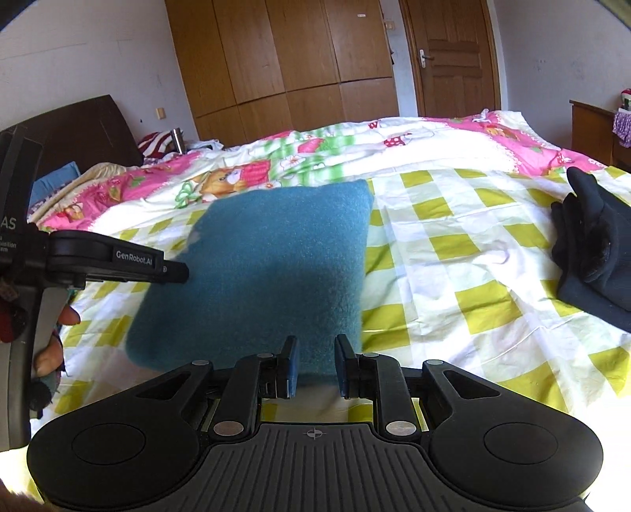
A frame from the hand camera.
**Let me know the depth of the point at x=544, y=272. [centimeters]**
approximately 25.8cm

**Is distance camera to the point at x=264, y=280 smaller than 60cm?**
yep

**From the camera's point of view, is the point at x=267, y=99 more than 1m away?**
yep

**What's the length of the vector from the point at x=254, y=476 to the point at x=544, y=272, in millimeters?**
approximately 344mm

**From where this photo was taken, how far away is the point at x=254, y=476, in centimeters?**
approximately 4.3cm

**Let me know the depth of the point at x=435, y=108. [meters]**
approximately 2.321m

